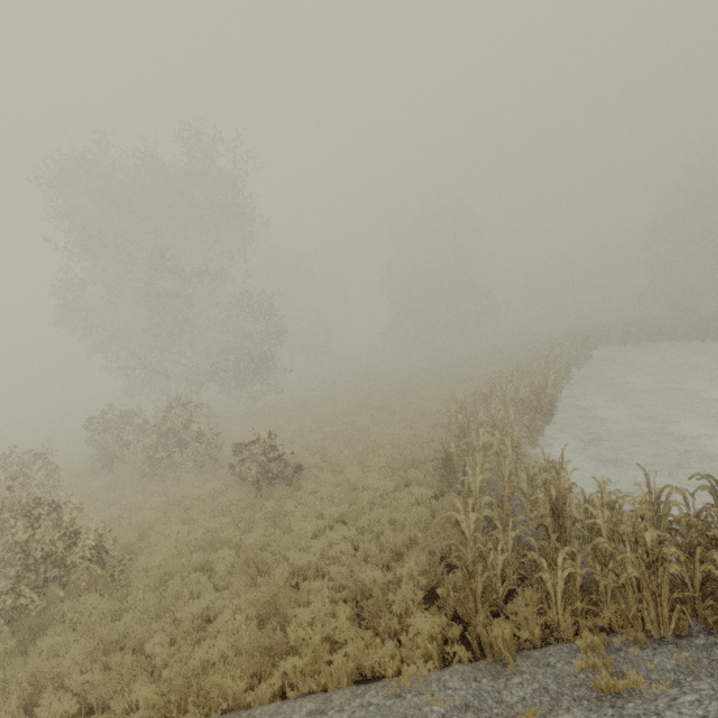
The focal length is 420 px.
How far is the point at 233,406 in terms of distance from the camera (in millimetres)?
29674

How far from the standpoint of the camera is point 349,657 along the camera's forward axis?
20.8 feet

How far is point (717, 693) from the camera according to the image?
4795 mm

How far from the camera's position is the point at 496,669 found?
5616 mm

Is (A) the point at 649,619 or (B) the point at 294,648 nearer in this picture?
(A) the point at 649,619

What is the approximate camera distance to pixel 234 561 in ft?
30.9

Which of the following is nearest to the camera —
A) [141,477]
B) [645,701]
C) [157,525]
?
[645,701]

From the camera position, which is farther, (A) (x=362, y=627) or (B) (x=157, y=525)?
(B) (x=157, y=525)

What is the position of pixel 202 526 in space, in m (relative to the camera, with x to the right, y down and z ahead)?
(-4.10, 4.39, 10.78)

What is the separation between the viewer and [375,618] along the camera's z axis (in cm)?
721

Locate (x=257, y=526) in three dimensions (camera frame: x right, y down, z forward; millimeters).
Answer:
(-2765, 4553, 11243)

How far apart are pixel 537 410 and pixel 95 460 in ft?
62.7

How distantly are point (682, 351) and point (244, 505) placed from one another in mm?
32852

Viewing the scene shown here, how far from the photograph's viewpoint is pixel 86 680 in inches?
251

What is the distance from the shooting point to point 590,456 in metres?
13.9

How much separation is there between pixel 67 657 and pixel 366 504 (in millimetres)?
7044

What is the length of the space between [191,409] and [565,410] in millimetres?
16569

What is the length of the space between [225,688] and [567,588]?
5142mm

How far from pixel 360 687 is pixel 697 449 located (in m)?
13.3

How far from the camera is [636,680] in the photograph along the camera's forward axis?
203 inches

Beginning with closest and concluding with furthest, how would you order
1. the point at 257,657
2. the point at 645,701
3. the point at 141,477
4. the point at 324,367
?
the point at 645,701 < the point at 257,657 < the point at 141,477 < the point at 324,367
